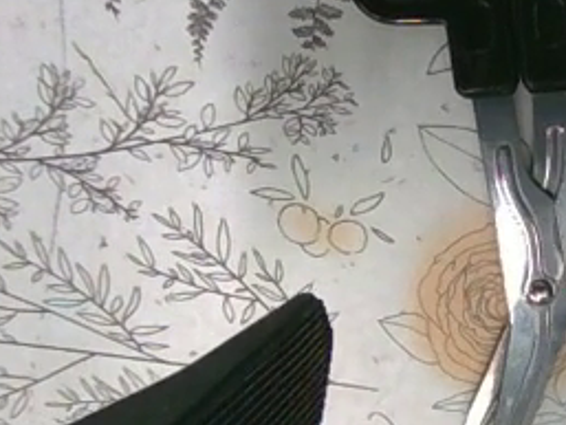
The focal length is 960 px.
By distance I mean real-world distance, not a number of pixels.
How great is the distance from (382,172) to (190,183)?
1.59 inches

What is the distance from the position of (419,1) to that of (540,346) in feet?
0.257

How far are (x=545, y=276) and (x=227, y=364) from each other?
0.328ft

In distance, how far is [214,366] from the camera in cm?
11.2

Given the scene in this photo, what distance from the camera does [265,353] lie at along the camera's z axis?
0.390ft

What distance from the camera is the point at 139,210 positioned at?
0.214 metres

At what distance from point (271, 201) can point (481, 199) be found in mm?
44

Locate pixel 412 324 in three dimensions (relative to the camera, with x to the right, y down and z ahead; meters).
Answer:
(0.029, 0.025, 0.210)

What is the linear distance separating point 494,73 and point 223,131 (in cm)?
5.7

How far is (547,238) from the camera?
0.192 m

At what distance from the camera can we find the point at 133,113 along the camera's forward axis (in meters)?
0.205

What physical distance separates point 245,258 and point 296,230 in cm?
1.4

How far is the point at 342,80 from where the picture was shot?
19.2 centimetres

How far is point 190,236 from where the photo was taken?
21.4 cm

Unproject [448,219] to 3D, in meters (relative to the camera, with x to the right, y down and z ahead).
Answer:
(0.035, 0.001, 0.198)

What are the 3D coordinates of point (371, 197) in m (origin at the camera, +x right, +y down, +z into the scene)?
(0.019, -0.003, 0.200)

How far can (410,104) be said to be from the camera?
0.624ft

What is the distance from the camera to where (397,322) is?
0.211 m
